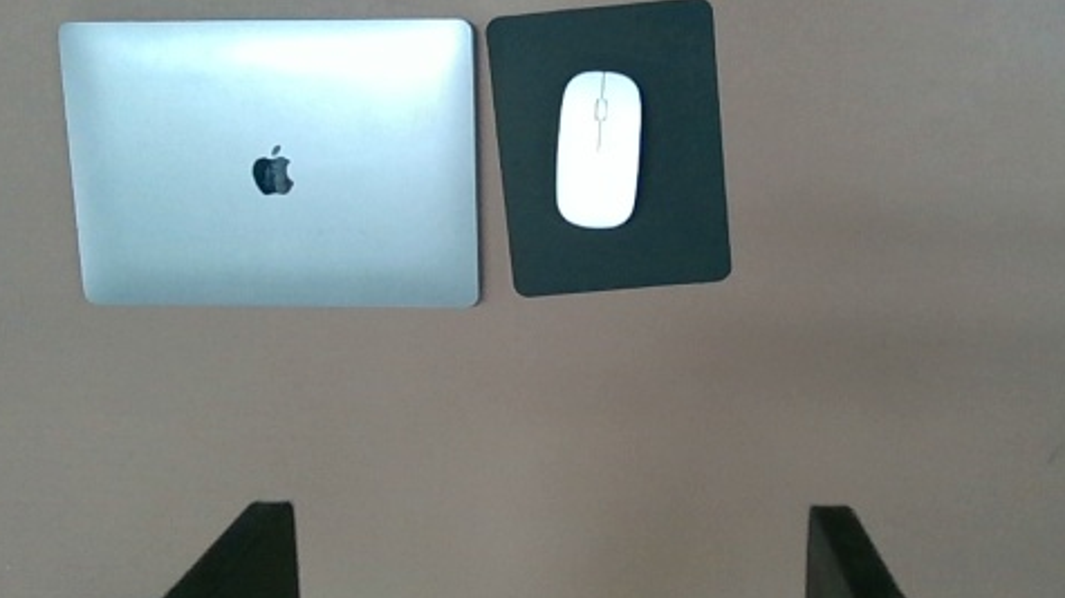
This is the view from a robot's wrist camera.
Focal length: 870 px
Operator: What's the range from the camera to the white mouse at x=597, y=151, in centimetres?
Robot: Somewhere near 62.3 centimetres.
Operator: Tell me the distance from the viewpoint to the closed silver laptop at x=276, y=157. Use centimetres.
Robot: 63.9 centimetres from the camera.
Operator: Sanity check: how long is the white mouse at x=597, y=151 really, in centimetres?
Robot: It comes to about 11.1 centimetres.
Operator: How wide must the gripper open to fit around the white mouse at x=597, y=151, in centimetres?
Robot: roughly 5.9 centimetres
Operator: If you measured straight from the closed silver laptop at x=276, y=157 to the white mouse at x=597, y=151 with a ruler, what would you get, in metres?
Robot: Best guess: 0.237 metres.
